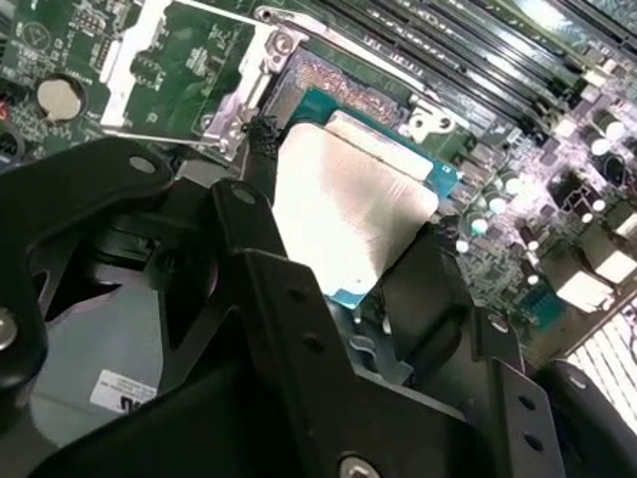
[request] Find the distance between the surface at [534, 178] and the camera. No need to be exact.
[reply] 28cm.
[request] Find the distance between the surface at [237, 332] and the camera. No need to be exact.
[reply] 9cm.
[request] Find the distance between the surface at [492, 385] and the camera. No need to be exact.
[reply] 9cm.
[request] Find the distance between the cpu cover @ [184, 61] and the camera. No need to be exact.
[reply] 25cm.
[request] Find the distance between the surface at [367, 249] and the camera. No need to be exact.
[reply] 15cm.
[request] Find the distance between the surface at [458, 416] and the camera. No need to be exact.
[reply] 9cm.
